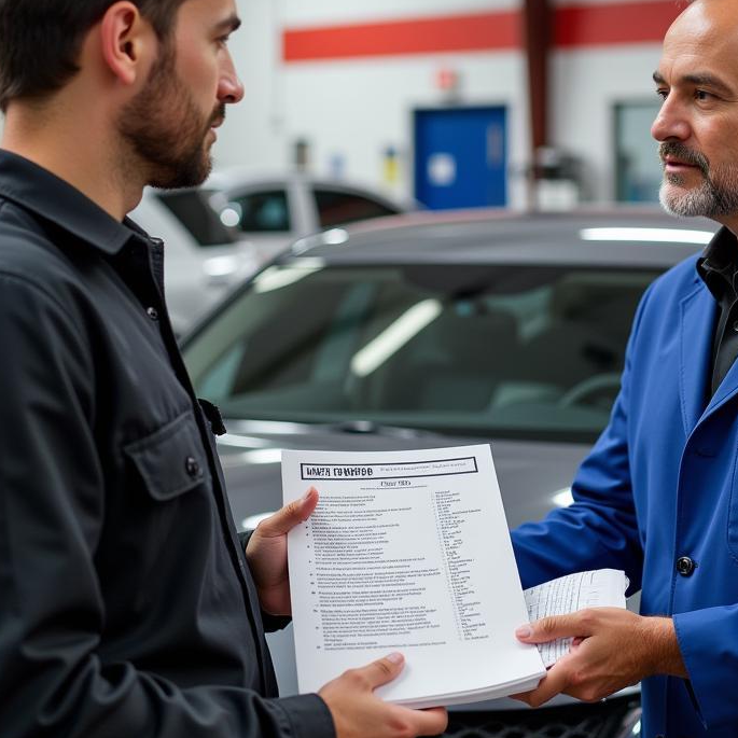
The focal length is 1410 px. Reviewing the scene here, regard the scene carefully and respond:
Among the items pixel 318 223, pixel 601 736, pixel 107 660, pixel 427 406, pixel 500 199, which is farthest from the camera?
pixel 500 199

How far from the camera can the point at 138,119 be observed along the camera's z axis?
1.27 m

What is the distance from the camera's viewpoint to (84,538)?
1161 millimetres

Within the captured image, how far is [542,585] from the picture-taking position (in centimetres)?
175

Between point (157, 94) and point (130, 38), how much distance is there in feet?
0.18

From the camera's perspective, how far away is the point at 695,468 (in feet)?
5.58

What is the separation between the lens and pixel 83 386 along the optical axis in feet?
3.86

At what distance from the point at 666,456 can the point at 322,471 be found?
460mm

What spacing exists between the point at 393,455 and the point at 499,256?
71.0 inches

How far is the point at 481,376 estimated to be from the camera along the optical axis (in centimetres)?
331

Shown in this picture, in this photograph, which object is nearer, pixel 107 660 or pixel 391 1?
pixel 107 660

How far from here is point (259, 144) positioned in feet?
51.2

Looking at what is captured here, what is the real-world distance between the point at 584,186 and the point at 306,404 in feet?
32.8

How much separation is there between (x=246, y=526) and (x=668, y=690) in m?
0.95

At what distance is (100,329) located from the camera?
121 centimetres

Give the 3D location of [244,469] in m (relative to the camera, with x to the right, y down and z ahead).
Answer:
(-0.24, 0.20, 2.78)

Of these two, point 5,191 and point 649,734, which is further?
point 649,734

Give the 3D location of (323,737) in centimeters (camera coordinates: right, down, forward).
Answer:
(-4, 33, 127)

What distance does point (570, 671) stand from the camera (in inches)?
61.7

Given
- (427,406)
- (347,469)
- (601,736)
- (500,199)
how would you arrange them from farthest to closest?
(500,199) > (427,406) > (601,736) > (347,469)

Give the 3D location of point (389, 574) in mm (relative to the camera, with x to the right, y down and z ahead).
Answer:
(23, 225, 1544)

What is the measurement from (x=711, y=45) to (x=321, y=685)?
925mm

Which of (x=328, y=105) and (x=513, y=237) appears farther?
(x=328, y=105)
